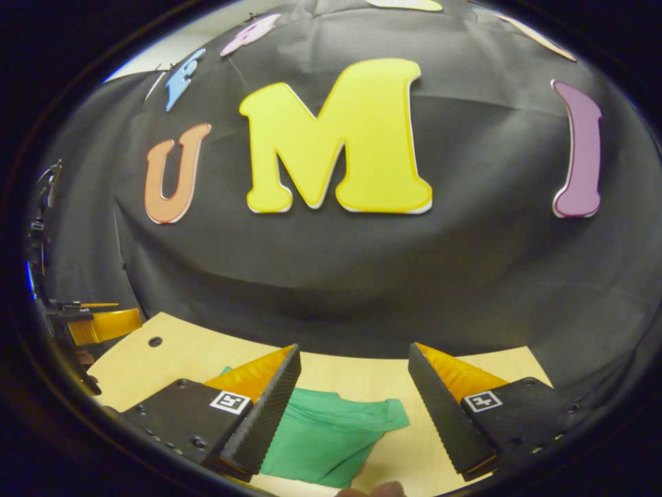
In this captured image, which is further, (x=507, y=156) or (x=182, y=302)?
(x=182, y=302)

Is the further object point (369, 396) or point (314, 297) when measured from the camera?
point (314, 297)

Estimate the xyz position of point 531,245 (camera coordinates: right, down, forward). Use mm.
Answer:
(338, -18, 275)

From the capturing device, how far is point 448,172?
0.295 meters

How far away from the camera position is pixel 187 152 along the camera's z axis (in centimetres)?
45.5

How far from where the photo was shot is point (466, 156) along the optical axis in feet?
0.904

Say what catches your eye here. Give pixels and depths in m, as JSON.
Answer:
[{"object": "green shirt", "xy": [323, 435], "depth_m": 0.205}]

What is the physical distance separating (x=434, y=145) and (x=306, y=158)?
0.210m

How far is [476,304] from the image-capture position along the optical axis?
0.338 metres

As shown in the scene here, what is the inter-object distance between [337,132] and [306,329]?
0.444m

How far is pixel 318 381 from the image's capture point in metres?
0.336

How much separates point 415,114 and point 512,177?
189 millimetres

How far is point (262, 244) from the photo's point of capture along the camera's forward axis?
17.30 inches

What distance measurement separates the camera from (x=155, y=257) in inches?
23.15

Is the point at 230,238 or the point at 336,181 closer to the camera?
the point at 336,181

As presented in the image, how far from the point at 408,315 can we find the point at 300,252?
0.792 ft

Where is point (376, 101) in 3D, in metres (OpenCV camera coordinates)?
(0.067, -0.275, 0.294)

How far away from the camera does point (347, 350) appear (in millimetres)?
452
